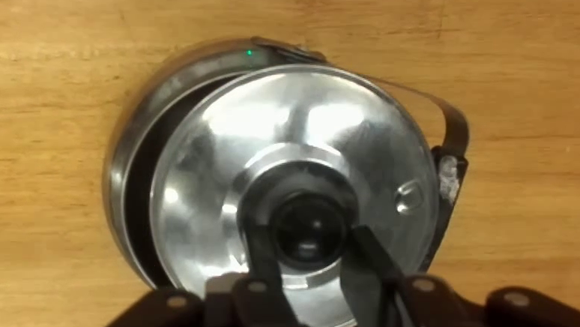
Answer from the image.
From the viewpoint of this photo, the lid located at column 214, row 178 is 0.174 metres away.
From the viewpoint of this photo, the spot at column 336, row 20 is 0.259 metres away.
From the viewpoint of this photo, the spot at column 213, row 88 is 0.179 metres away.
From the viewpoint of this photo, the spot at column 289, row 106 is 0.174 metres away.
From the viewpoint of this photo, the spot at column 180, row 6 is 0.243 metres away.
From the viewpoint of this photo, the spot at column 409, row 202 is 0.186 metres away.
